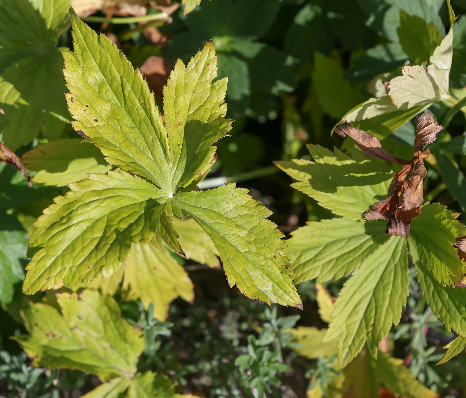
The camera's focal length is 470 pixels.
how far behind the curled withered leaf at pixel (367, 143), depth-wise, is the yellow-green leaf at pixel (82, 335)?
Options: 0.073 metres | 0.102 metres
0.073 metres
how far behind the dry brown leaf fragment at pixel (409, 187), depth-wise, is the green plant stem at pixel (127, 19)?
Options: 0.211 metres | 0.095 metres | 0.142 metres
0.095 metres
how far behind the spot at (100, 208), depth-wise, is the spot at (46, 307)?
Options: 0.083 metres | 0.161 metres
0.083 metres
Can you tell how far the spot at (89, 304) is from the camera?
Options: 0.192 metres | 0.655 metres | 0.435 metres | 0.289 metres
0.289 metres
what is distance of the spot at (236, 35) to the camera
Options: 0.637 metres | 0.174 metres | 0.333 metres
0.333 metres
